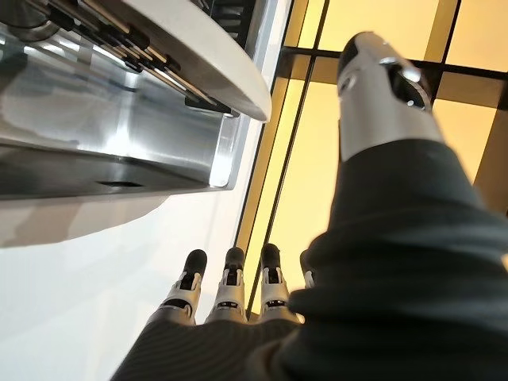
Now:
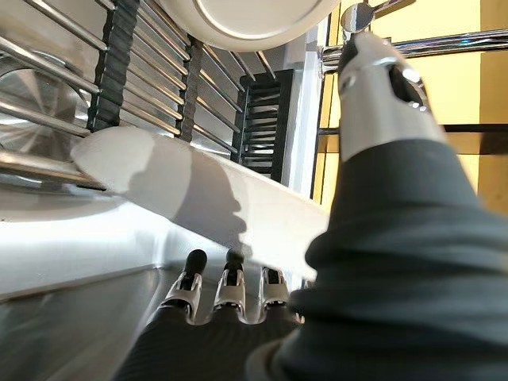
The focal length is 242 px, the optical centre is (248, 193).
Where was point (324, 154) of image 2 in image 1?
[287, 79]
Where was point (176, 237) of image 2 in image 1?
[138, 132]
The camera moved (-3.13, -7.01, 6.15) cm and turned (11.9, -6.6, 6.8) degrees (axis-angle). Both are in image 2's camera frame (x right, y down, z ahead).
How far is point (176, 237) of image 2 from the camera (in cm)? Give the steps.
Same point in image 1: (138, 132)
Lens distortion: small
Without the rotation = (138, 132) rotated by (-11.9, 6.6, -6.8) degrees = (169, 196)
Disparity in y = 196 - 237 = -41 px
Pixels from centre = 196 - 193 = 3 px
Depth = (focal length * move down - pixels from centre * move ahead) / disparity = (242 * (-7.01) - 3 * 6.15) / (-41) = (-1696.42 - 18.45) / (-41) = -1714.87 / (-41) = 41.8 cm
